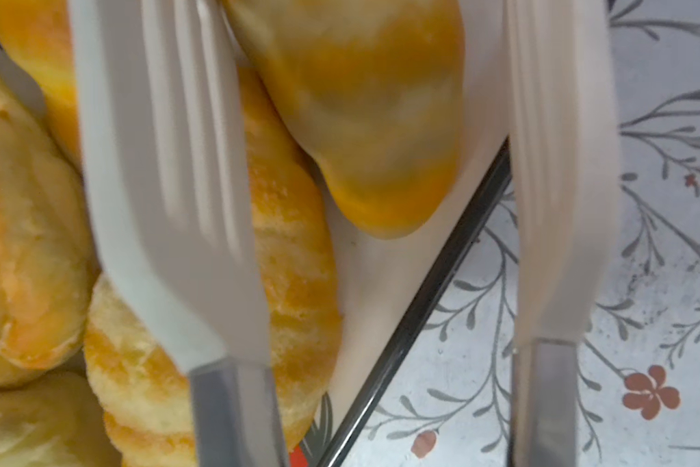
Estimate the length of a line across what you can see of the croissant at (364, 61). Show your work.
Physical size ≈ 5.4 cm
Edges: (251, 61), (463, 61)
Size in the image = 463 - 251 = 212 px
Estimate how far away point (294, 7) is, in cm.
10.7
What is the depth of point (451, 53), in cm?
11.5
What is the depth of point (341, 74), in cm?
11.0
